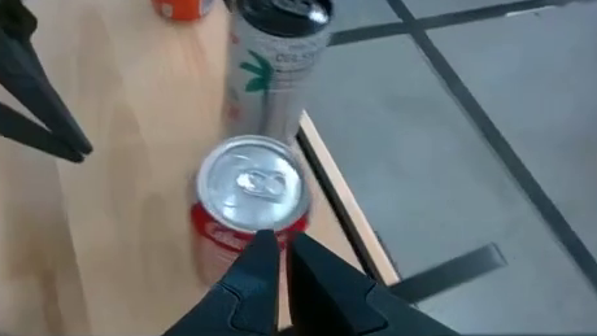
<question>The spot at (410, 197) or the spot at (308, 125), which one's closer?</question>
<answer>The spot at (308, 125).</answer>
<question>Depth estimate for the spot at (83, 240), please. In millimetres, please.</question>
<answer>291 millimetres.</answer>
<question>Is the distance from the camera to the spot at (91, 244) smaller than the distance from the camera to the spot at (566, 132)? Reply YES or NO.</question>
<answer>YES.</answer>
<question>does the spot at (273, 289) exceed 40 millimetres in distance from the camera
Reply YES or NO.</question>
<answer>YES.</answer>
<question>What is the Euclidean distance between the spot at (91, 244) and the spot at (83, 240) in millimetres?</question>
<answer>7 millimetres.</answer>
